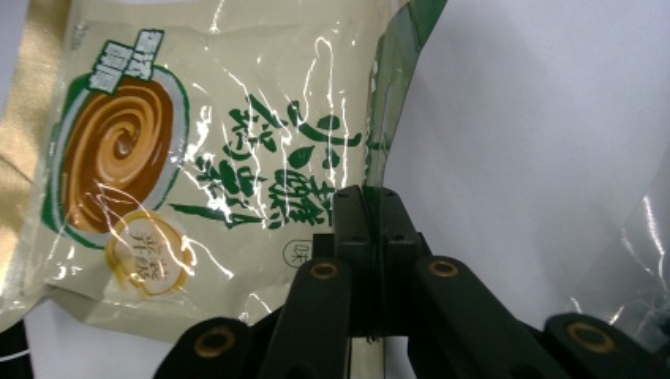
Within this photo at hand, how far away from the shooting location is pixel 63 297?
110 mm

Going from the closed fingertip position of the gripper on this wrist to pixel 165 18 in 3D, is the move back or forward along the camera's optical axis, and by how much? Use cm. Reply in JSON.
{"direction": "forward", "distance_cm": 2.8}

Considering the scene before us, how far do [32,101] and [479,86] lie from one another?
164 millimetres

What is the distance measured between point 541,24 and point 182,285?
0.488 ft

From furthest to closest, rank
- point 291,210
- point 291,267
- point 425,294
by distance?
point 291,210 > point 291,267 > point 425,294

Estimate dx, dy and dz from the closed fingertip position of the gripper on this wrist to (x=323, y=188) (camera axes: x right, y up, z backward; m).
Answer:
(-0.013, 0.007, -0.004)

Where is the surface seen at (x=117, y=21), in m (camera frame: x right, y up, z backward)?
(-0.090, 0.070, -0.142)

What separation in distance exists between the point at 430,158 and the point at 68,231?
0.12 metres

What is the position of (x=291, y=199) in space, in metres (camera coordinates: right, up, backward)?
(-0.014, -0.003, -0.113)

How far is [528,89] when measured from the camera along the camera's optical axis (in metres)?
0.11

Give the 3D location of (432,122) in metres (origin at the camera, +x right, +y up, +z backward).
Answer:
(0.033, 0.023, -0.117)

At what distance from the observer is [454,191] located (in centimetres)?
11.1

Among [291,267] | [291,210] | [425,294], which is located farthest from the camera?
[291,210]

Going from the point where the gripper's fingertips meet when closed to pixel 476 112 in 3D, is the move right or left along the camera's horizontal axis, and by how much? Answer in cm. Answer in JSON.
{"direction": "right", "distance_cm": 3.9}

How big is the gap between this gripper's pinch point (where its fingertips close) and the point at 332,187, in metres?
0.01

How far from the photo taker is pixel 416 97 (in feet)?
0.39

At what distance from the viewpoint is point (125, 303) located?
11.3 centimetres

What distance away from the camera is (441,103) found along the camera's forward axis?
4.62 inches

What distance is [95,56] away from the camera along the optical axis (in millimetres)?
131

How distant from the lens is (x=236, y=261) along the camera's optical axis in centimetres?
10.9

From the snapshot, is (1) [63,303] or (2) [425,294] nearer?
(2) [425,294]

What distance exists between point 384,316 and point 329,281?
0.75 inches

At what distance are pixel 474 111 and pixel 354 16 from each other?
5.7 centimetres

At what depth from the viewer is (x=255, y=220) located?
110 millimetres

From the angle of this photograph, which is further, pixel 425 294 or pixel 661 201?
pixel 661 201
